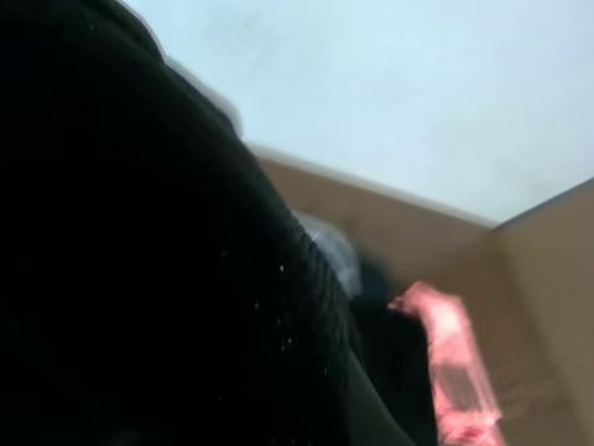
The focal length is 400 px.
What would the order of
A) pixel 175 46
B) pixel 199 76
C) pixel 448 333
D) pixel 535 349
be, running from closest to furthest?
pixel 175 46, pixel 199 76, pixel 448 333, pixel 535 349

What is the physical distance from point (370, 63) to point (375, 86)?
0.108ft

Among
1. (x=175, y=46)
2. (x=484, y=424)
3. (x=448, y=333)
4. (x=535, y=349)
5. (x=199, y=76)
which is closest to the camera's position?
(x=175, y=46)

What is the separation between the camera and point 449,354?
48.8 cm

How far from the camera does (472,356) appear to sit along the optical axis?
0.517 metres

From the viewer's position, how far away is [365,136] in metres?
0.533

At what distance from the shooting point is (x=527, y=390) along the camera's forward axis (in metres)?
0.634

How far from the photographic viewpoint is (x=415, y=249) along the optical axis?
630 millimetres

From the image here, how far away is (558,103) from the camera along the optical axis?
543 mm

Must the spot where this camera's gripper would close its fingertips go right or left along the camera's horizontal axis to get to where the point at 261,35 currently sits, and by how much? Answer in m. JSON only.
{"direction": "left", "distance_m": 0.029}

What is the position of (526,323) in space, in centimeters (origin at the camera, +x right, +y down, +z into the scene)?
(41.7, 18.3, 74.2)

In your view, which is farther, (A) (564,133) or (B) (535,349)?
(B) (535,349)

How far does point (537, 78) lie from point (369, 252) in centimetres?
29.4

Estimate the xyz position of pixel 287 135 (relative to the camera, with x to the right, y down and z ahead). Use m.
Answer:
(-0.012, -0.109, 0.504)

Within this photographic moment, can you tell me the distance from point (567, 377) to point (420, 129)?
0.535 metres

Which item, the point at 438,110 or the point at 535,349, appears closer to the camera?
the point at 438,110

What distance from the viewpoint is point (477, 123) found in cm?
54.8

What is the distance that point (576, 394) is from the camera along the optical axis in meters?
0.706

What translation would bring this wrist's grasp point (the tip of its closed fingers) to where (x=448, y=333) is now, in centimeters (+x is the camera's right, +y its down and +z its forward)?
(19.5, 10.5, 41.6)

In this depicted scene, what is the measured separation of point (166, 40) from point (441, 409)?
1.508 ft

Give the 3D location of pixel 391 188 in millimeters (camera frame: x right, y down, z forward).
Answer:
(153, -55, 661)

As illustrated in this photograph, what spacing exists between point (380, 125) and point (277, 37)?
7.61 inches

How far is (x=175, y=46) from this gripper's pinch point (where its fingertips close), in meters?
0.354

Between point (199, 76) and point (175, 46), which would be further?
point (199, 76)

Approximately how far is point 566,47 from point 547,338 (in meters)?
0.531

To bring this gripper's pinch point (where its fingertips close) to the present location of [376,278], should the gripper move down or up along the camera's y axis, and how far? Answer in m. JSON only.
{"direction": "down", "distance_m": 0.033}

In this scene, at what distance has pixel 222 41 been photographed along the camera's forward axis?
0.373m
